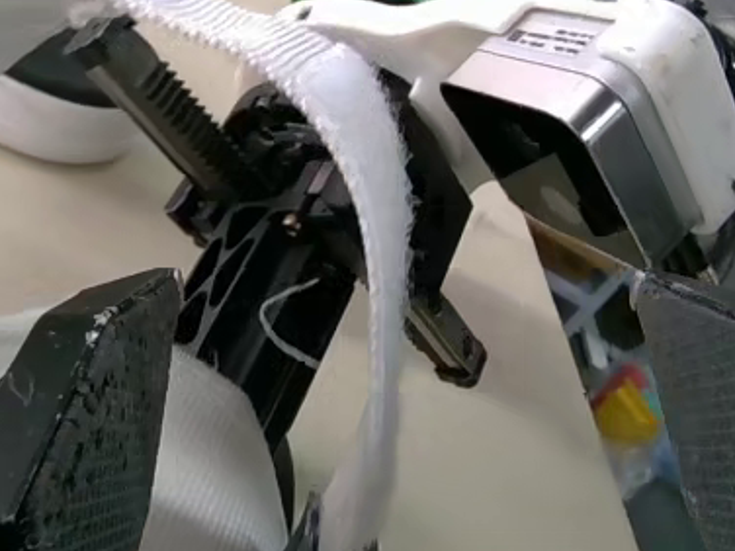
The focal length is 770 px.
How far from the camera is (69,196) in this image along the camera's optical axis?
0.236 meters

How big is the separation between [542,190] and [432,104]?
28 millimetres

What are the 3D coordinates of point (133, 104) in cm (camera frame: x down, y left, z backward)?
(-3.3, 4.5, -14.5)

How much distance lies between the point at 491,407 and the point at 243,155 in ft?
0.540

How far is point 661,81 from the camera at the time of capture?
0.112 metres

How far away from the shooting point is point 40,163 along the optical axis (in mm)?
240

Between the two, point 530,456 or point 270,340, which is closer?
point 270,340

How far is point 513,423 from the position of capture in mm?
292

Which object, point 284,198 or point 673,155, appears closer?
point 673,155

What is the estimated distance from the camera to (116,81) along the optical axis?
140 mm

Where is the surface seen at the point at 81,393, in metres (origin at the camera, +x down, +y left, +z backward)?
(0.011, 0.026, -0.069)

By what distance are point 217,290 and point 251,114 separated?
0.137 ft

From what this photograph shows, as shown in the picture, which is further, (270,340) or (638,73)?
(270,340)

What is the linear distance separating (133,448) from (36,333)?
0.056ft

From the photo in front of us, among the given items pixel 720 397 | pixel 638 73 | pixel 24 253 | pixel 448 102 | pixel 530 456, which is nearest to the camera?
pixel 720 397

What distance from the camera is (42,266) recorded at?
209 mm

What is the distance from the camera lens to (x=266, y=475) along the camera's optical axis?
0.414ft

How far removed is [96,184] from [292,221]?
4.93 inches

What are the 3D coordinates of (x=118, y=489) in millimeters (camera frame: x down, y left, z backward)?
(22, 25, -78)

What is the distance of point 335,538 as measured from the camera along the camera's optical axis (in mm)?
109

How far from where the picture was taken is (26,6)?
9.5cm

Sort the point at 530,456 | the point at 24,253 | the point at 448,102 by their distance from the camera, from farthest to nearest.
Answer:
1. the point at 530,456
2. the point at 24,253
3. the point at 448,102

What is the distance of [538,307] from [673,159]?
257mm
